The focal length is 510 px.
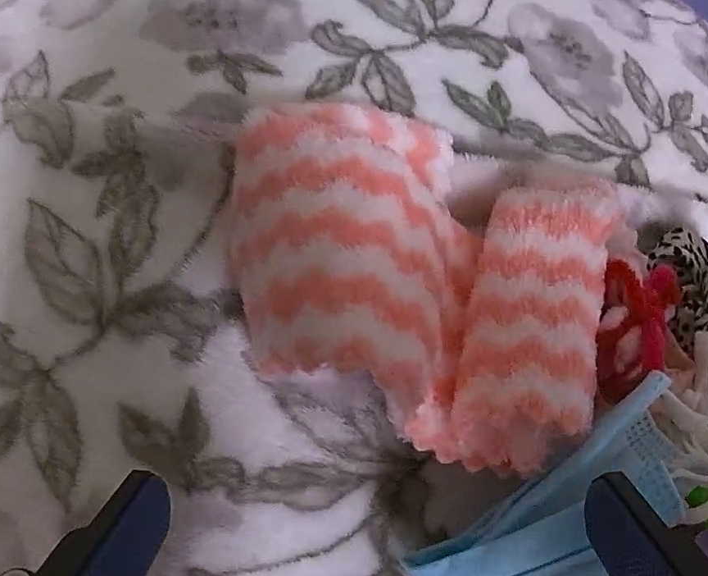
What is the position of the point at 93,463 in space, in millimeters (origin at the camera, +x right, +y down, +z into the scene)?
(-84, 54, 138)

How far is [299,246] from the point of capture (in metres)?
0.115

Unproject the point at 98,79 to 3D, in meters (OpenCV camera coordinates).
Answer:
(-0.107, -0.089, 0.179)

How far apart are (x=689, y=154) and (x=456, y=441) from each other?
0.207 meters

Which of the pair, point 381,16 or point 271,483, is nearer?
point 271,483

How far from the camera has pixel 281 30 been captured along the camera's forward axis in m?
0.197

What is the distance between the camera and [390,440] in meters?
0.155

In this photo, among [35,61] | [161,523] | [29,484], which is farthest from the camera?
[35,61]

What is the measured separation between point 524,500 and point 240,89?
174 millimetres

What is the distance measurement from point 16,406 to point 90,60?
144mm

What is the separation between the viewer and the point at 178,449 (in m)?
0.144

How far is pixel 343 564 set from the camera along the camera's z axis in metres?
0.141

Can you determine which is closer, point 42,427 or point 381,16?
point 42,427

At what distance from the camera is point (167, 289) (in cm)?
15.8

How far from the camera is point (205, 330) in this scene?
0.156 meters

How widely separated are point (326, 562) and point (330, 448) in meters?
0.037

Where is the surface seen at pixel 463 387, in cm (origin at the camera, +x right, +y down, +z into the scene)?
(2.8, 2.5, 12.6)

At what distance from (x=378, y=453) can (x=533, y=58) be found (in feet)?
0.631

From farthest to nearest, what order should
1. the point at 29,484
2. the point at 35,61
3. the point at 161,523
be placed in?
the point at 35,61, the point at 29,484, the point at 161,523

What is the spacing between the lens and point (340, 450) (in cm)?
15.2

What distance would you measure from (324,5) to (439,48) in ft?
0.185

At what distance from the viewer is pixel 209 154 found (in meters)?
0.166

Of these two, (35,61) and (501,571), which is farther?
(35,61)
